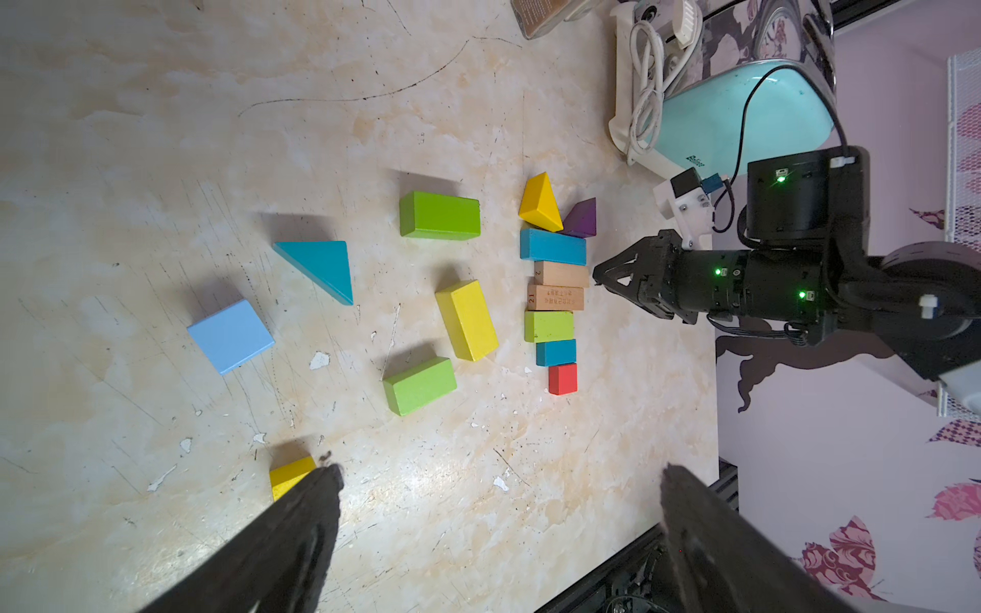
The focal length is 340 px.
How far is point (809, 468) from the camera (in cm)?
59.2
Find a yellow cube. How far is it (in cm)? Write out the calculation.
Position in the image: (461, 301)
Endpoints: (455, 284), (480, 358)
Apparent size = √((480 − 455)² + (358 − 284)²) = 78 px
Physical size ≈ 6.2 cm
Depth = focal length × physical size ÷ apparent size = 340 × 6.2 ÷ 78 = 27.0 cm
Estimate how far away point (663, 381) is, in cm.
52.3
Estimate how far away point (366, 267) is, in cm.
26.4
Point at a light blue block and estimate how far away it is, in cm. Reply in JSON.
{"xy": [543, 245], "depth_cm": 36.0}
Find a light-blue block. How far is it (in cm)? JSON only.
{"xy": [230, 335], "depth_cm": 19.0}
